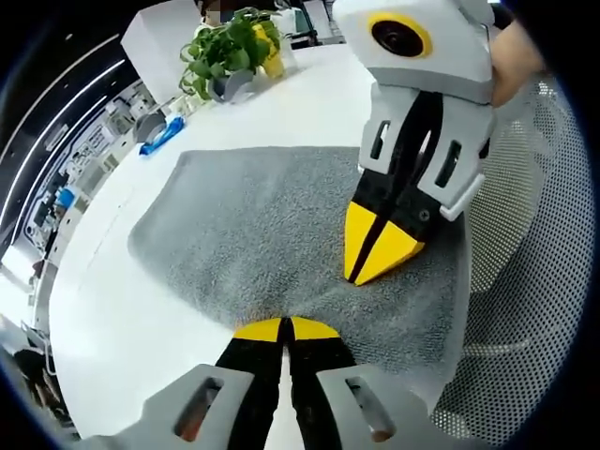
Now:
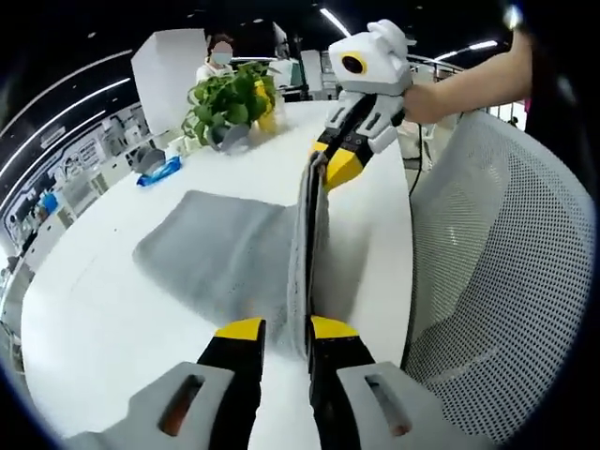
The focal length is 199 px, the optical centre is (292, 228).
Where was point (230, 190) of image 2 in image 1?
[234, 139]
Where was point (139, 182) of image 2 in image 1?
[141, 152]
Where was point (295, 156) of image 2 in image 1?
[310, 95]
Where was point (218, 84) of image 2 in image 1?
[211, 35]
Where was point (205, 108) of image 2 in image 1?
[201, 61]
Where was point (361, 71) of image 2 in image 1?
moved
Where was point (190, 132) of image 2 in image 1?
[190, 90]
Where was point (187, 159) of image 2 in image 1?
[190, 118]
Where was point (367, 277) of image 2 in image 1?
hidden
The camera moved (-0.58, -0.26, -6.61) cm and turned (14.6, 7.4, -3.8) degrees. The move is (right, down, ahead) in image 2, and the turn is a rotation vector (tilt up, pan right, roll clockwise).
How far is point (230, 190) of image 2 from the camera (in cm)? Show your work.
In image 1: (234, 139)
Lens distortion: too large to triangulate
Depth ≈ 38.3 cm
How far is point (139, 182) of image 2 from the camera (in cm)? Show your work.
In image 1: (141, 152)
Lens distortion: too large to triangulate
Depth ≈ 51.1 cm
